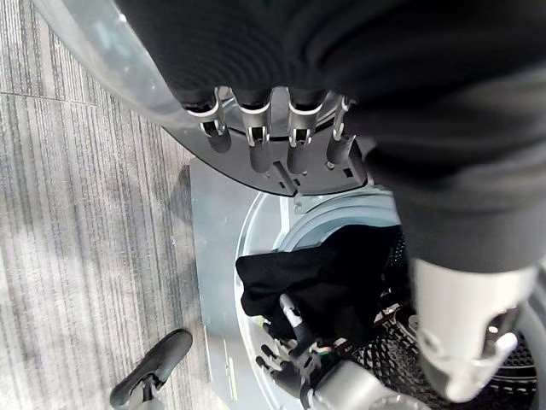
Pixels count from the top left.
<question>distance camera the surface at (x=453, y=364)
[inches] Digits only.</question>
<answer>3.5</answer>
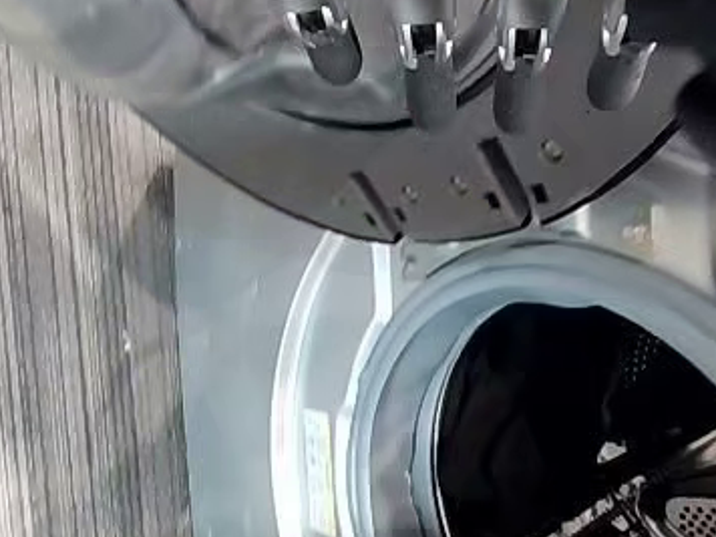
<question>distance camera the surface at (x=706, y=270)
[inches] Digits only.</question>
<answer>9.7</answer>
